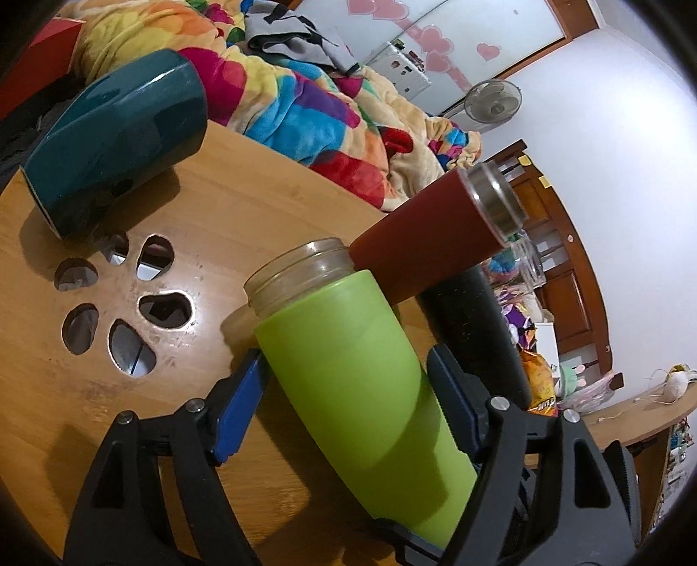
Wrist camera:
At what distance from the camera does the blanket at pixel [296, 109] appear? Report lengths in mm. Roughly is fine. 340
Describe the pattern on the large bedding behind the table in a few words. Multicoloured patchwork-like blocks
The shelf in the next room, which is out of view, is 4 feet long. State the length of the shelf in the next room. The shelf in the next room is 4 feet long.
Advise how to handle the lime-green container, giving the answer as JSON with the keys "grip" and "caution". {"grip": "Close the jaws gently around the middle of the body", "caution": "Keep it steady and avoid knocking the containers nearby"}
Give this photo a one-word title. Grasping
